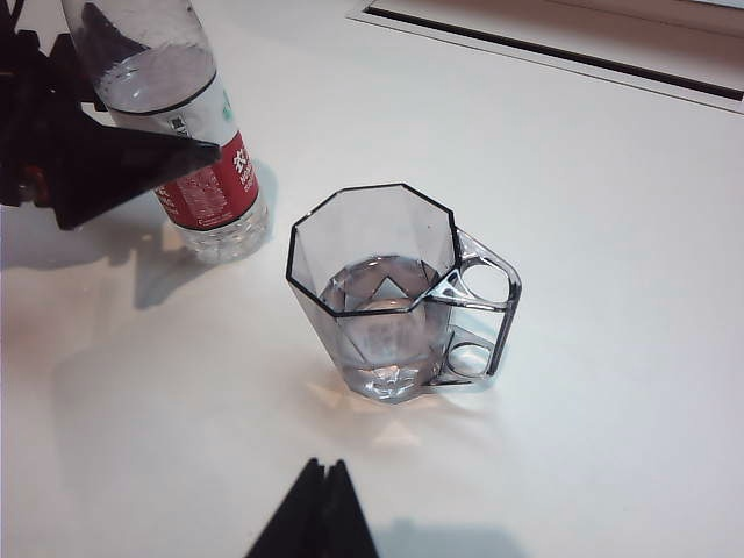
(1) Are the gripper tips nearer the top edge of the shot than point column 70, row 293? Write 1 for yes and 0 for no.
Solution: 0.
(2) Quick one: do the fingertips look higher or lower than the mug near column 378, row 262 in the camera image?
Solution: Lower.
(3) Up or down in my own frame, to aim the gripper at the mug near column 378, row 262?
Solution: Down.
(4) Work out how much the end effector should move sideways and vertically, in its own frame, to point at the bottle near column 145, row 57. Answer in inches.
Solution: 4.3 in to the left and 1.5 in up.
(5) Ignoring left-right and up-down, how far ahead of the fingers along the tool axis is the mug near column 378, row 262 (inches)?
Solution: 7.6 in.
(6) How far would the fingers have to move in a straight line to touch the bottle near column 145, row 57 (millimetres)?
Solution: 241 mm.
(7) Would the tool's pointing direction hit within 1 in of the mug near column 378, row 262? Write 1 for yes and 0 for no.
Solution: 0
